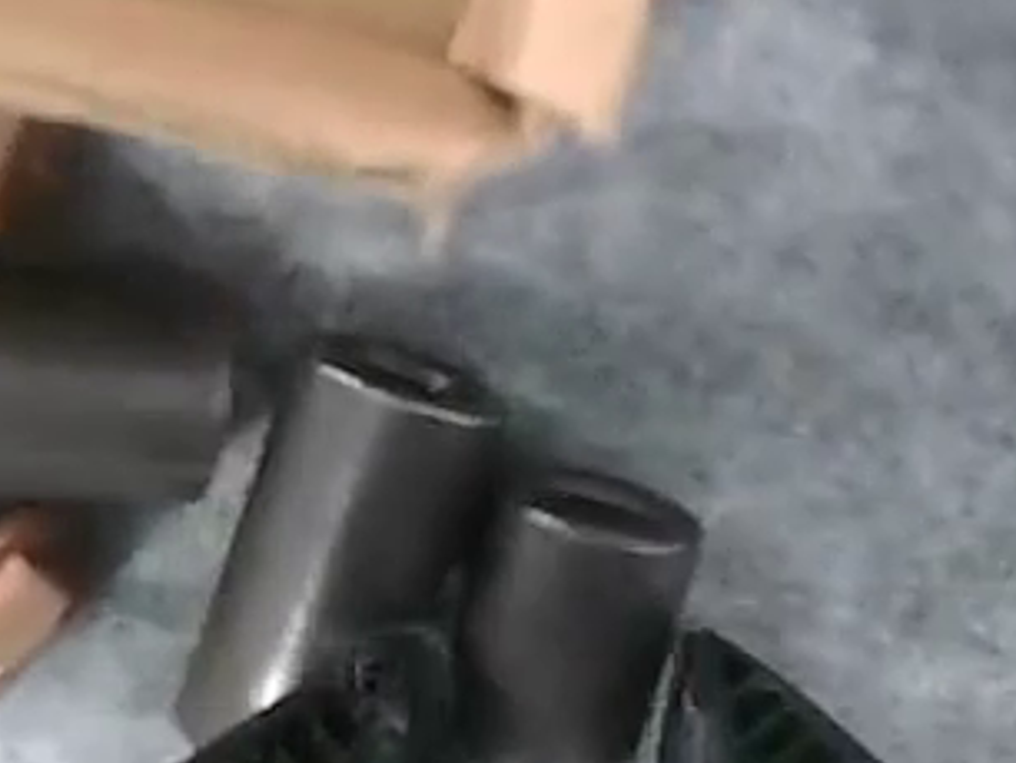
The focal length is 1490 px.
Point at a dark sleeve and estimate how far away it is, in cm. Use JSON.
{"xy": [566, 645], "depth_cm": 11.5}
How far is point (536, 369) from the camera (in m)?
0.127
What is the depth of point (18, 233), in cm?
11.5
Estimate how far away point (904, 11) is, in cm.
12.0
